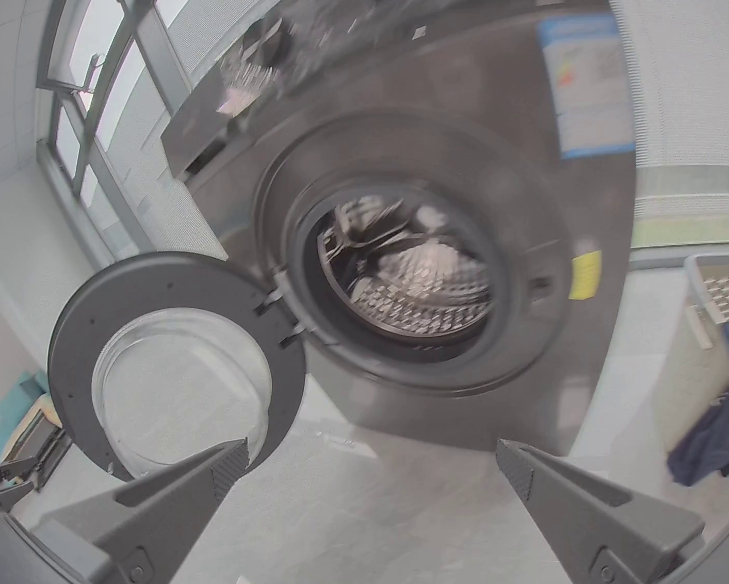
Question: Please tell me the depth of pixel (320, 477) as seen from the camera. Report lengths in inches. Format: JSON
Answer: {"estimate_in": 25.1}

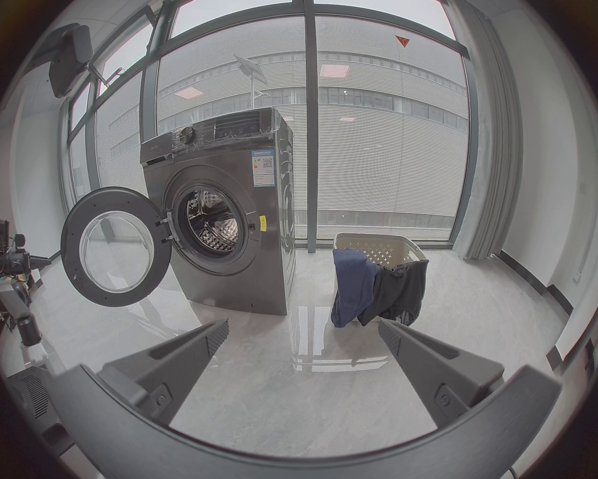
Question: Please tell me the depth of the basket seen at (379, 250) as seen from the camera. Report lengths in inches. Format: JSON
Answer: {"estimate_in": 30.6}

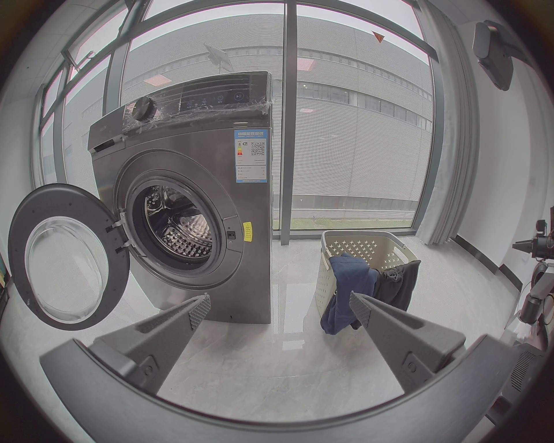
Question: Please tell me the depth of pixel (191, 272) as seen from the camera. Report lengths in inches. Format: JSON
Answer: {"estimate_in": 17.0}

